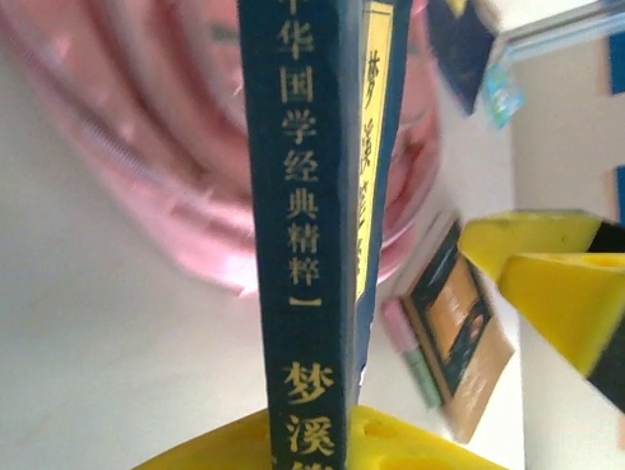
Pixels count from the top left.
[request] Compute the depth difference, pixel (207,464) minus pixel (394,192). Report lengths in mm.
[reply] -294
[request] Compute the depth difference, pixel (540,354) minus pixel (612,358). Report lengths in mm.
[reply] 635
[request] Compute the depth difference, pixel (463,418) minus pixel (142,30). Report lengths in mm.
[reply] 322
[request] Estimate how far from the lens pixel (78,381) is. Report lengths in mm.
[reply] 230
